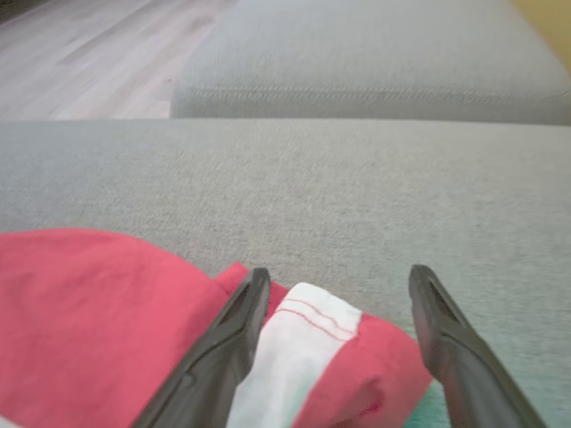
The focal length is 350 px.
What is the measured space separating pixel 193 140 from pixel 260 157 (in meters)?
0.064

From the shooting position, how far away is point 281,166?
25.1cm

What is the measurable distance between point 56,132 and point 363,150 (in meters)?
0.265

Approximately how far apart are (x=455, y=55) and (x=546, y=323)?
396mm

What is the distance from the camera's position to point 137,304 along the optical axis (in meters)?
0.133

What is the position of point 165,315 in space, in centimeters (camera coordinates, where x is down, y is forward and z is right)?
(3.7, 12.8, -4.3)

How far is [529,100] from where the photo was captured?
1.317ft

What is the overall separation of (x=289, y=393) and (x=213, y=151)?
0.677ft

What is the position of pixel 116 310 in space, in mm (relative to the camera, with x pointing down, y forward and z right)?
(36, 132, -61)

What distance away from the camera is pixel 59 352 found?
0.117m

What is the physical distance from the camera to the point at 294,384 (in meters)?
0.108

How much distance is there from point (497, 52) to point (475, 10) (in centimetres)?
15.6

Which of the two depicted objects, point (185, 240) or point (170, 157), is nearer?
point (185, 240)

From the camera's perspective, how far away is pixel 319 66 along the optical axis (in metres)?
0.453

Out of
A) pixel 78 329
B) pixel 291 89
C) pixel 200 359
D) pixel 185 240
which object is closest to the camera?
pixel 200 359

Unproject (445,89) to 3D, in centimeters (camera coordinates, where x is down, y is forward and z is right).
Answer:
(-15.1, 41.1, 19.3)

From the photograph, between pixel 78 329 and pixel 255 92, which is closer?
pixel 78 329

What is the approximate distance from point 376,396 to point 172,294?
83 millimetres

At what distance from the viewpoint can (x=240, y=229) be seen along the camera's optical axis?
20.3 cm

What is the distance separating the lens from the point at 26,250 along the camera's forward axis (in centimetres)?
16.8

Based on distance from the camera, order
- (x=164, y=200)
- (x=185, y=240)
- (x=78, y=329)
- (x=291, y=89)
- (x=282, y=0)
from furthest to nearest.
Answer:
1. (x=282, y=0)
2. (x=291, y=89)
3. (x=164, y=200)
4. (x=185, y=240)
5. (x=78, y=329)

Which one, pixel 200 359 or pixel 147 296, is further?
pixel 147 296

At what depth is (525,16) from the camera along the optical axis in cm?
61.8
